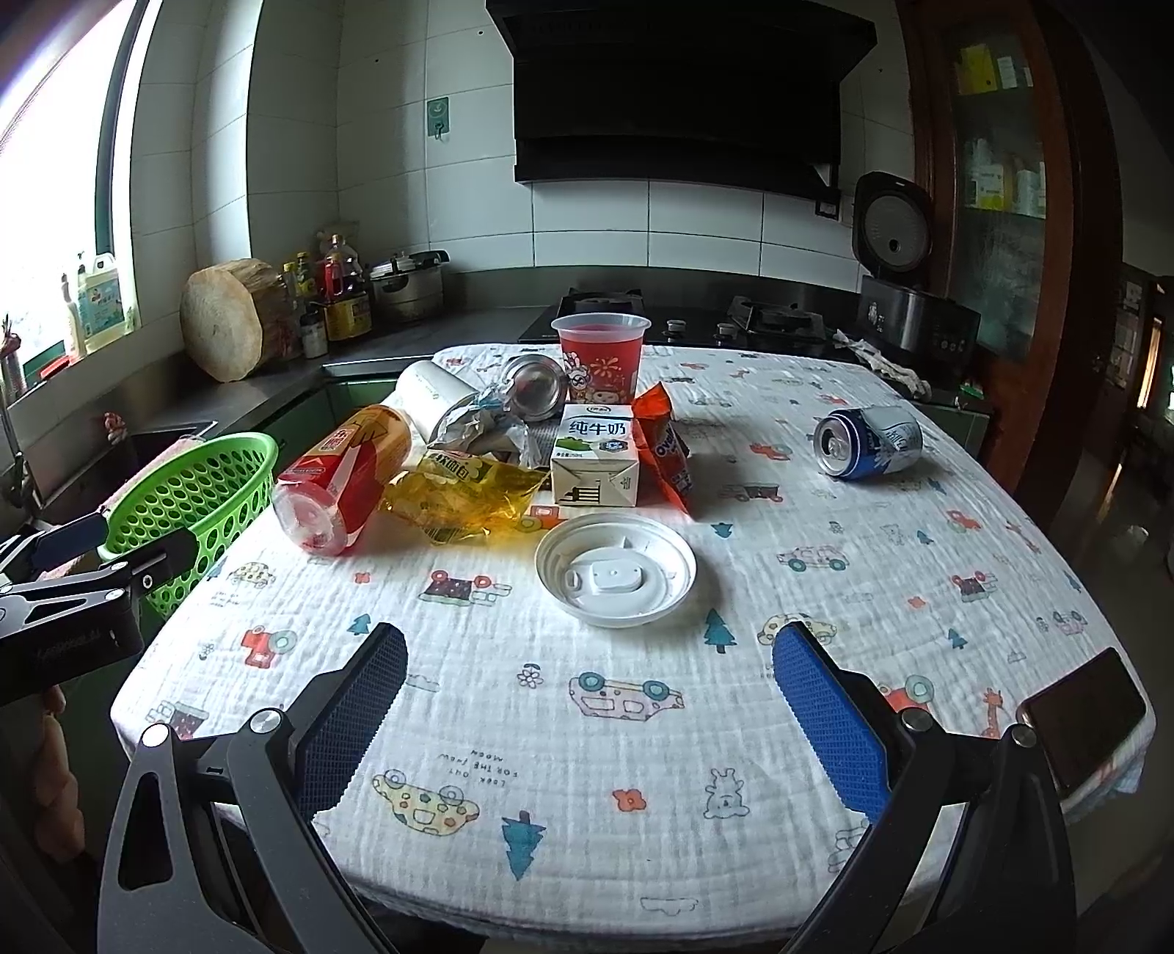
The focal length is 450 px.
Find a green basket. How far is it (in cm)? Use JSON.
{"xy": [213, 488], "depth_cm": 47.9}
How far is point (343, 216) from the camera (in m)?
1.10
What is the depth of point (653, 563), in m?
0.29
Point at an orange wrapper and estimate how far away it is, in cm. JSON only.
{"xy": [662, 452], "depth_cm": 32.1}
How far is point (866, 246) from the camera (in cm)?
86.6
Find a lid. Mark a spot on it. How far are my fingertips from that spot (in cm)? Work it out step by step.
Where the fingertips would meet: pixel (589, 624), depth ~ 12.9 cm
Lid: pixel (617, 571), depth ~ 27.5 cm
Ahead = object depth - fingertip depth = 27.5 - 12.9 = 14.6 cm
Right of the fingertips ~ 1.8 cm
Down from the fingertips ~ 0.7 cm
Total distance = sqrt(ahead**2 + right**2 + down**2) = sqrt(14.6**2 + 1.8**2 + 0.7**2) = 14.7 cm
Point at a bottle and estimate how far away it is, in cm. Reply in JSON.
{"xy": [328, 494], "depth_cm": 27.1}
